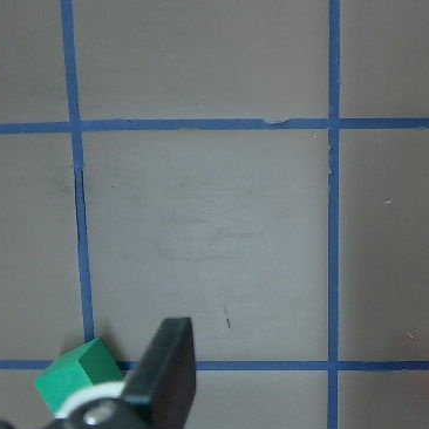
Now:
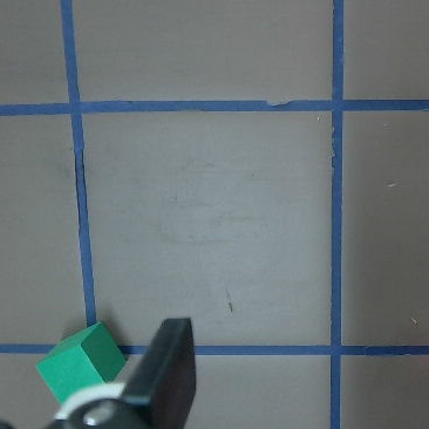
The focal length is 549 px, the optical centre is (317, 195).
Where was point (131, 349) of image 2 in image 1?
[129, 365]
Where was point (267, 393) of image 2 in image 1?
[265, 409]
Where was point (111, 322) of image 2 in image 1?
[109, 339]
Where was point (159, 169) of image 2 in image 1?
[158, 186]
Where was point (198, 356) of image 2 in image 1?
[196, 373]
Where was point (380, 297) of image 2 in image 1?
[377, 312]
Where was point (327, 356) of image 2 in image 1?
[324, 372]
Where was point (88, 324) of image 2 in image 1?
[86, 340]
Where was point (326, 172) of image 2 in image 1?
[323, 189]
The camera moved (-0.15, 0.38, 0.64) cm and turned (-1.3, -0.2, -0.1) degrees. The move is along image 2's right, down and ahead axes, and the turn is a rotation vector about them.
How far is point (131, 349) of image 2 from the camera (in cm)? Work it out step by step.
Match in image 1: (129, 365)
Lens distortion: small
Without the rotation = (129, 365) rotated by (1.3, 0.2, 0.1) degrees = (132, 351)
Parallax in y = 351 - 349 = 2 px, too small to triangulate
Depth ~ 53.9 cm
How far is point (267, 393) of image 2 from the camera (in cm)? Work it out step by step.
Match in image 1: (265, 409)
Lens distortion: small
Without the rotation = (265, 409) rotated by (1.3, 0.2, 0.1) degrees = (267, 395)
Parallax in y = 395 - 393 = 2 px, too small to triangulate
Depth ~ 54.5 cm
